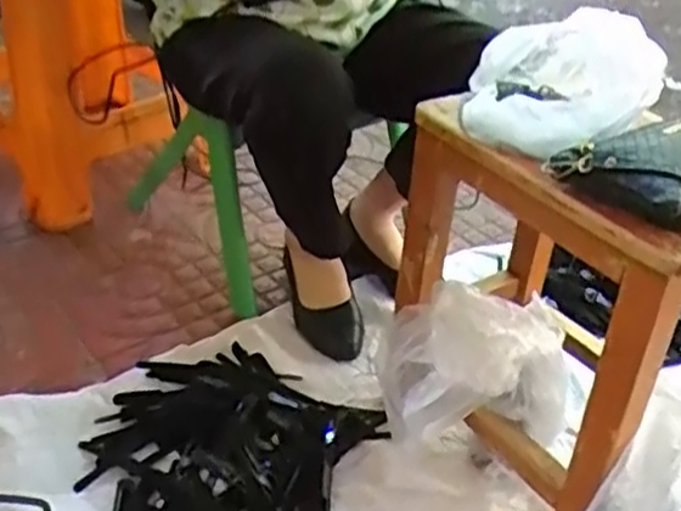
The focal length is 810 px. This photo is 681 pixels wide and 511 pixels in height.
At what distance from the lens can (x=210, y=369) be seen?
951 millimetres

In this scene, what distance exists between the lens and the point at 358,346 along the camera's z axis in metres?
1.034

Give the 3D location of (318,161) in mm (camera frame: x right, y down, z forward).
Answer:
(-25, -105, 904)

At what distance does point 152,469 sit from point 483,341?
385 millimetres

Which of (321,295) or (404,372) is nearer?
(404,372)

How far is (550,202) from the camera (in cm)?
66.2

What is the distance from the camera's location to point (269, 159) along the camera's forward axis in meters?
0.893

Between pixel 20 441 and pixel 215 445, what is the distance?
0.208m

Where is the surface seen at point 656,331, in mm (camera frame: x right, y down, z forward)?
(248, 60, 633)

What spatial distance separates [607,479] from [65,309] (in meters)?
0.746

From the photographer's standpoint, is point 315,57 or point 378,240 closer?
point 315,57

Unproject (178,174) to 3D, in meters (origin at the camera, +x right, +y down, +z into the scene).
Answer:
(-0.250, -0.124, 1.251)

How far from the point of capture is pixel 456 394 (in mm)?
759

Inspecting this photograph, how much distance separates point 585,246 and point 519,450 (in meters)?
0.255

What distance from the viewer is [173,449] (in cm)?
88.2

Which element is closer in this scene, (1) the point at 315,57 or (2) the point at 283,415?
(1) the point at 315,57

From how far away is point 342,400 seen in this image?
0.960 meters

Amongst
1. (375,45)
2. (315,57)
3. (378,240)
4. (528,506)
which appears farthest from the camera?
(378,240)

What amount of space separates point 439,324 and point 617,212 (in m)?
0.221

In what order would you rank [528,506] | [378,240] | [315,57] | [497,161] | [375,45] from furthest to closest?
[378,240] → [375,45] → [528,506] → [315,57] → [497,161]

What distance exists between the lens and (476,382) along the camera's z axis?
73.9 centimetres

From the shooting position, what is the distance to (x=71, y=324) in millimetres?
1121

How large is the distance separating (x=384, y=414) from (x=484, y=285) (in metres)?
0.206
